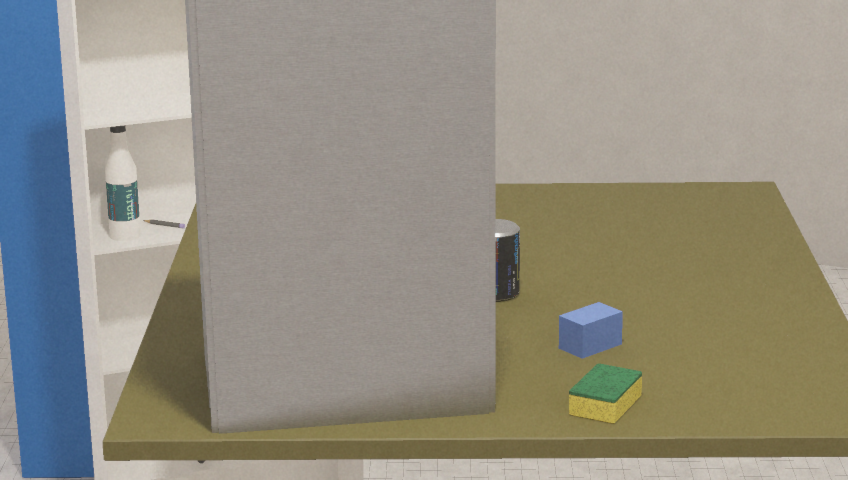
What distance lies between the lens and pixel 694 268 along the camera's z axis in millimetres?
2968

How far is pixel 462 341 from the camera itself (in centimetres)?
243.1

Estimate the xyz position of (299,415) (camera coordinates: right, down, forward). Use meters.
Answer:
(-0.161, 0.227, 2.432)

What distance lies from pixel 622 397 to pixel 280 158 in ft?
1.799

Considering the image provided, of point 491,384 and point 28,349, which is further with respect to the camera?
point 28,349

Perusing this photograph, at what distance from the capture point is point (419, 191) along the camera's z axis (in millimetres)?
2353

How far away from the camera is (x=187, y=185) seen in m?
3.785

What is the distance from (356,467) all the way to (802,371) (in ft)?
5.172

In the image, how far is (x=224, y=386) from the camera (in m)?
2.403

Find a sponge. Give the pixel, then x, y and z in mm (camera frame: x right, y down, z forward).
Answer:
(605, 393), at (236, 199, 2442)

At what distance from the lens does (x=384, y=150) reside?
91.68 inches

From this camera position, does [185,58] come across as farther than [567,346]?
Yes

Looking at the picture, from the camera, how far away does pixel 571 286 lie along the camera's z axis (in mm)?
2901

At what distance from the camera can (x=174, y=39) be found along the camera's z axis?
3.680m

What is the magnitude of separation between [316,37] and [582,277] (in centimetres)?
82.5

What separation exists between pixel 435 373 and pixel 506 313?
1.249ft

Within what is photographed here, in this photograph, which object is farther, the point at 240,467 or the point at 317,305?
the point at 240,467

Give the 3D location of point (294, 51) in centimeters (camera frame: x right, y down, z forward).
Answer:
(-15.6, -22.7, 227.0)
